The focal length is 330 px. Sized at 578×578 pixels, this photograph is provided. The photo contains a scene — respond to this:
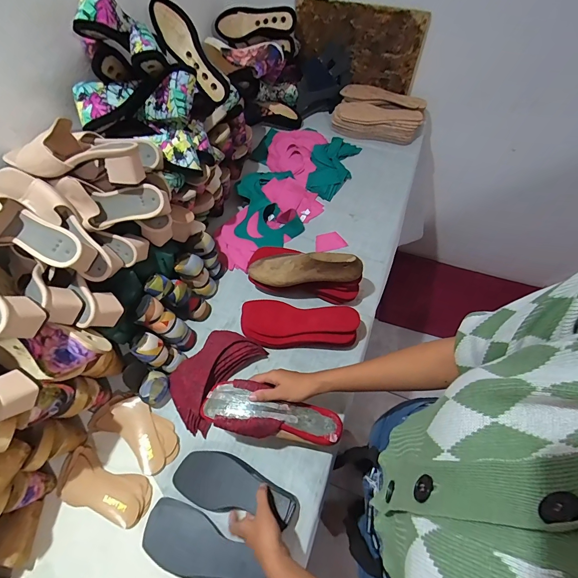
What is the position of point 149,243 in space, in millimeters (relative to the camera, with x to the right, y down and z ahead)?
(-283, -93, 668)

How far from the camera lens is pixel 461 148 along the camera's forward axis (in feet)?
3.773

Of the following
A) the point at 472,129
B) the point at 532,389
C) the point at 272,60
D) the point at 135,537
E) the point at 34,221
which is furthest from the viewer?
the point at 472,129

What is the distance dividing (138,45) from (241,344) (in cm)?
58.0

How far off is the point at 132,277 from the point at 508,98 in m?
1.128

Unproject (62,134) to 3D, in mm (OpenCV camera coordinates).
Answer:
(-392, -267, 570)

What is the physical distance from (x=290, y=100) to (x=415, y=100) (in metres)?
0.368

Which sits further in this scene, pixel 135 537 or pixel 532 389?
pixel 135 537

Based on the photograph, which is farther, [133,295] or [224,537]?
[133,295]

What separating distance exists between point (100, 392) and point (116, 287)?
0.201 meters

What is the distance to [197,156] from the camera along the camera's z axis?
0.696 meters

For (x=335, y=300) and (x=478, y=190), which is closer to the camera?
(x=335, y=300)

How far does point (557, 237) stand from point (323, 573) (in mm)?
1467

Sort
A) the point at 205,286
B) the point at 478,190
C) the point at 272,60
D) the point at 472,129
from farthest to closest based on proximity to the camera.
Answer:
1. the point at 478,190
2. the point at 472,129
3. the point at 272,60
4. the point at 205,286

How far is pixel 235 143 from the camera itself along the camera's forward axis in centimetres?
88.5

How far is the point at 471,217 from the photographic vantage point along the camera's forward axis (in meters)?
1.361

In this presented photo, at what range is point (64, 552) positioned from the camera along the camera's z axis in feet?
1.797

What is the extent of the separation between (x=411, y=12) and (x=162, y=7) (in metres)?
0.567

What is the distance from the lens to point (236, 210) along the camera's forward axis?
3.006 ft

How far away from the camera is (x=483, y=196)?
1.289m

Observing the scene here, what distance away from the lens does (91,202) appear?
22.35 inches

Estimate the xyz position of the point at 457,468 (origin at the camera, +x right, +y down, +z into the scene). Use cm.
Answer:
(12.9, 13.8, 25.4)

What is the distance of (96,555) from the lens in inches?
21.49
